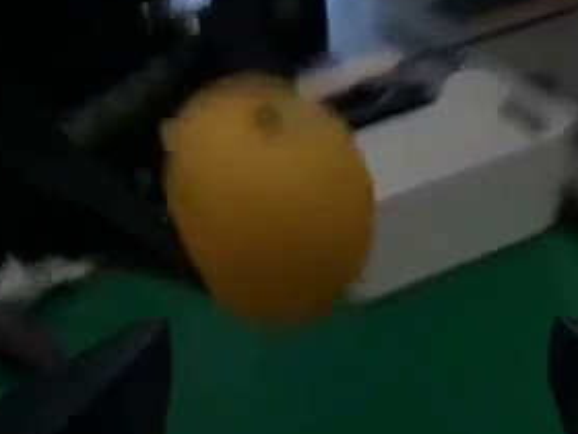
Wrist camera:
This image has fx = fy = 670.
depth at the spot at pixel (459, 422) (millimeters) = 362
the spot at pixel (484, 342) camera depth (millimeters) = 407
camera range to the spot at pixel (566, 65) (millimeters) = 2524
more distant: the spot at pixel (399, 11) or the spot at pixel (56, 110) = spot at pixel (399, 11)
the spot at pixel (345, 360) depth from viewpoint (millimeters) = 418
the spot at pixel (512, 180) camera depth (millimeters) = 444
